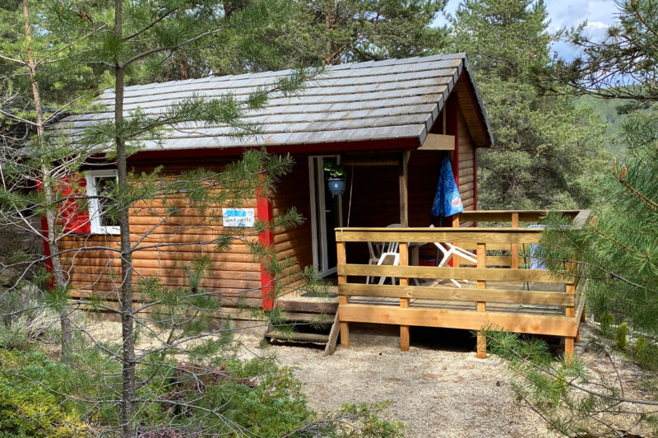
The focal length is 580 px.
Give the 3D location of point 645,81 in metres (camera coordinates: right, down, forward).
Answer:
(4.28, -1.85, 7.86)

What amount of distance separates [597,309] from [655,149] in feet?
3.01

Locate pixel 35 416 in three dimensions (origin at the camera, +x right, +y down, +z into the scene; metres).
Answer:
(-1.83, 1.23, 3.62)

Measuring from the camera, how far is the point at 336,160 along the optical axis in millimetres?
8805

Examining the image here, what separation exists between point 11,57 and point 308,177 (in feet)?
14.2

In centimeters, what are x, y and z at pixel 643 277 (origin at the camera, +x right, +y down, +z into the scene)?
(139, 26, 257)

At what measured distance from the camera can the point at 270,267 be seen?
12.1 feet

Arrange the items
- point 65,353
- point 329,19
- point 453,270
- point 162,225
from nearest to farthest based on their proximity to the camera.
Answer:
1. point 65,353
2. point 453,270
3. point 162,225
4. point 329,19

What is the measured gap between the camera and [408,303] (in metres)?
7.38

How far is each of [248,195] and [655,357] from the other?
2.65m

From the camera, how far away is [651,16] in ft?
11.4

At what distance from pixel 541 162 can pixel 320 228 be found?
49.7 ft

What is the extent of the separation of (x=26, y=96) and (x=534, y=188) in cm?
1830

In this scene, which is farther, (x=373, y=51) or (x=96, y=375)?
(x=373, y=51)

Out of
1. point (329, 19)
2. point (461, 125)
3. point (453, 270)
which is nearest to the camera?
point (453, 270)

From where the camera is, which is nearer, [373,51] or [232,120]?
[232,120]

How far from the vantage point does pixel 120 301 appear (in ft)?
10.7

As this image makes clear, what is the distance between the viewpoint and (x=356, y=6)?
2023 cm

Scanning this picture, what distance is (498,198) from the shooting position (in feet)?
74.6

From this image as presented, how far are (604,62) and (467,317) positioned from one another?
4.53 m

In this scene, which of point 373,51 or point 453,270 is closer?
point 453,270

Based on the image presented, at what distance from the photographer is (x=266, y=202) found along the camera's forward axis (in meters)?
8.09

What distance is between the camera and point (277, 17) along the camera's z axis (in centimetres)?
353
